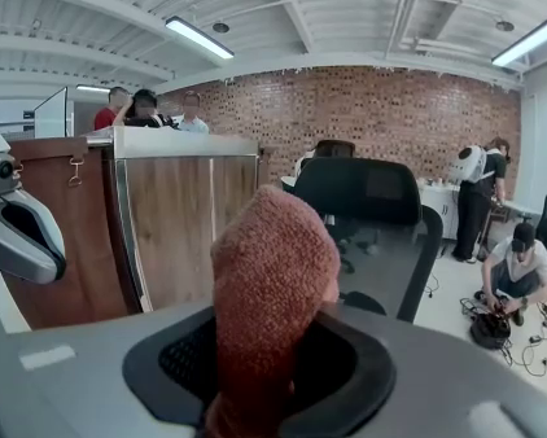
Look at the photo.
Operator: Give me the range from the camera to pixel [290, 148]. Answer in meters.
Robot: 2.886 m
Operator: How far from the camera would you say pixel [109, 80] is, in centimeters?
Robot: 268.4 cm
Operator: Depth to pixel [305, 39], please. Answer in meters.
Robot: 2.006 m
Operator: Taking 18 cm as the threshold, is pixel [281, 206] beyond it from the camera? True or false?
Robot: false
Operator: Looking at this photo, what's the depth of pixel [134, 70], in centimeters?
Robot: 252.9 cm
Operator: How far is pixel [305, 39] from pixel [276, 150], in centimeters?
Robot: 170.0 cm
